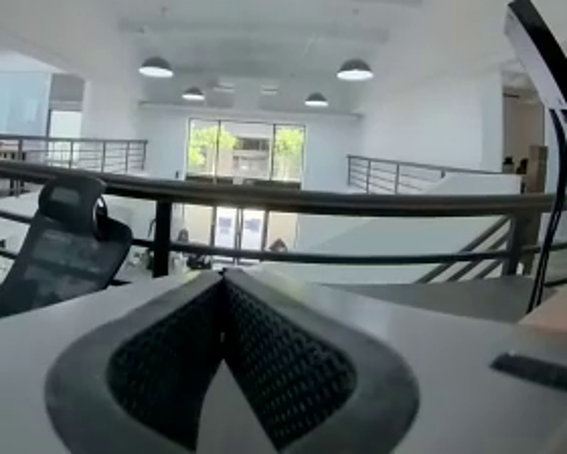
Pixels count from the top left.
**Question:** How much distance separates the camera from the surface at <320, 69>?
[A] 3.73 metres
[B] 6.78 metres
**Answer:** B

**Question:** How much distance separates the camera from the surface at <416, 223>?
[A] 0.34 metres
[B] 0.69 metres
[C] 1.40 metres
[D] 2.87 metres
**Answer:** D

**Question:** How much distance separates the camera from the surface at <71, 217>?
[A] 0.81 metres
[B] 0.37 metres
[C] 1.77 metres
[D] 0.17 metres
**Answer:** A

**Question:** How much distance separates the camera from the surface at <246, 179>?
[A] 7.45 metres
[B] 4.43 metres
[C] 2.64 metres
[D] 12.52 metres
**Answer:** A

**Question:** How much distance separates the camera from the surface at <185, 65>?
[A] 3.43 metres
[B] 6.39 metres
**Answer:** B

